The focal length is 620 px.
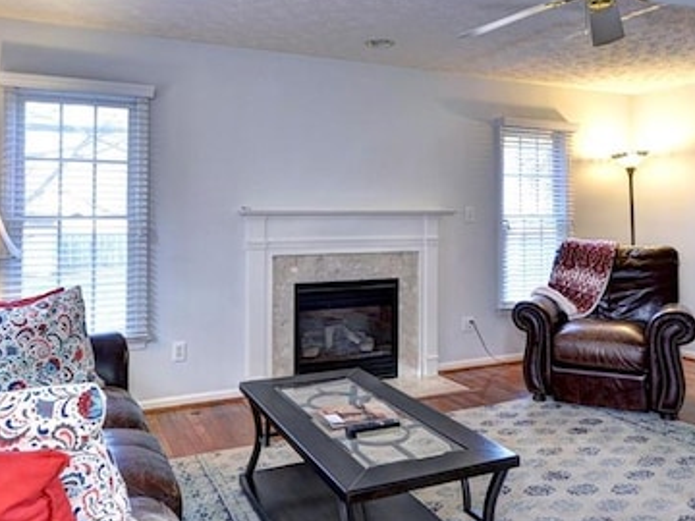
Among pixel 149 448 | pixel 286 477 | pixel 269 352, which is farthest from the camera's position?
pixel 269 352

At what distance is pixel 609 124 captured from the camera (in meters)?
5.68

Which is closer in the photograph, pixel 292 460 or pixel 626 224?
pixel 292 460

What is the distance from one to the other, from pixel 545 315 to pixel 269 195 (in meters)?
2.07

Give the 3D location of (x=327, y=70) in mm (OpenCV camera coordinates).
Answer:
(-146, -1397, 4538)

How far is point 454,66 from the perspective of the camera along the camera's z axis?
4.71 meters

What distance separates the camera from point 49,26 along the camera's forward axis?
12.3 feet

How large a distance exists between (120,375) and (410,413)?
138cm

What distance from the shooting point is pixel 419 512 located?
234 cm

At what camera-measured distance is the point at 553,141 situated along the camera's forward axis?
538cm

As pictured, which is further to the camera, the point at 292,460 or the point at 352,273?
the point at 352,273

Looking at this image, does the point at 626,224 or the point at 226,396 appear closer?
the point at 226,396

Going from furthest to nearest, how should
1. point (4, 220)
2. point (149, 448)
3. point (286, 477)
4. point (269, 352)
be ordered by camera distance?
point (269, 352)
point (4, 220)
point (286, 477)
point (149, 448)

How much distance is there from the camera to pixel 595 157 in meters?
5.64

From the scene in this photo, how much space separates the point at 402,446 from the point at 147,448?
2.81ft

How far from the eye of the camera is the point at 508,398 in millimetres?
4213

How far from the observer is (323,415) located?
2.38 meters

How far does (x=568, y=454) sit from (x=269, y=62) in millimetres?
3166

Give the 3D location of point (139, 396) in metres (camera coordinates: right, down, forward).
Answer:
(-1.36, 0.90, 4.09)

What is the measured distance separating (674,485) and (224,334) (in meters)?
2.83

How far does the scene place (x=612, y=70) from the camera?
479 cm

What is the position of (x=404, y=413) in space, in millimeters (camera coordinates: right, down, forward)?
(223, 598, 2397)

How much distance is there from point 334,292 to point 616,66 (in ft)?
9.03
